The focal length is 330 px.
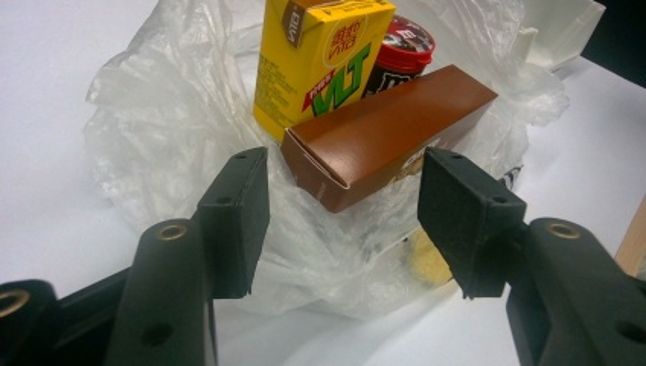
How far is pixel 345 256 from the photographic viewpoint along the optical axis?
154mm

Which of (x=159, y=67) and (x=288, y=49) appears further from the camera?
(x=288, y=49)

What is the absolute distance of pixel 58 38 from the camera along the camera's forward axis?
268 millimetres

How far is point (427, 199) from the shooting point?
10.2 cm

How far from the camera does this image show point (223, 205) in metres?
0.076

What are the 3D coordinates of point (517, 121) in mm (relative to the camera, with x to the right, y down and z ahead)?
(168, -54, 285)

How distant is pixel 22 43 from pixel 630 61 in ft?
2.572

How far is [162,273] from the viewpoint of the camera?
6.2 cm

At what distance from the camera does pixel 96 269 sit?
0.160 m

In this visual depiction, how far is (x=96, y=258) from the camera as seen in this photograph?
0.163 metres

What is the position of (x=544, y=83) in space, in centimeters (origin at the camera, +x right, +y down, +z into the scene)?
(20.4, -9.2, 30.3)

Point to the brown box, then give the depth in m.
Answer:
(389, 133), 0.196 m

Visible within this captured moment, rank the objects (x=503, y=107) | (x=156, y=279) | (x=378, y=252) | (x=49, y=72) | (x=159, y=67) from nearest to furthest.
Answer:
(x=156, y=279), (x=159, y=67), (x=378, y=252), (x=49, y=72), (x=503, y=107)

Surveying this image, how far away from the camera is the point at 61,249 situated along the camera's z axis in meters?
0.162

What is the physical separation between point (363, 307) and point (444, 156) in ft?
0.286

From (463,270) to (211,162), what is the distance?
109 mm

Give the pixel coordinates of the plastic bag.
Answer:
(153,130)

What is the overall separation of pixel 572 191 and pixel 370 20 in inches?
10.12

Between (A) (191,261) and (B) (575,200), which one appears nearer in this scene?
(A) (191,261)
